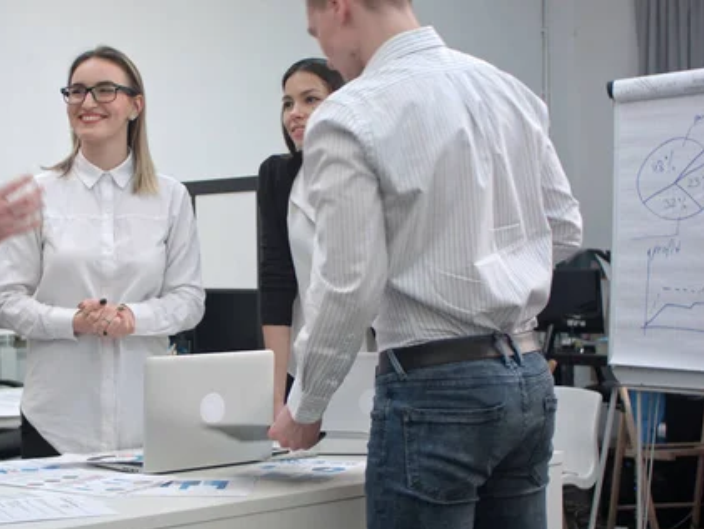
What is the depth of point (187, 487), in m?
1.940
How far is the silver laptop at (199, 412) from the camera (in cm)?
210.0
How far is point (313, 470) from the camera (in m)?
2.141
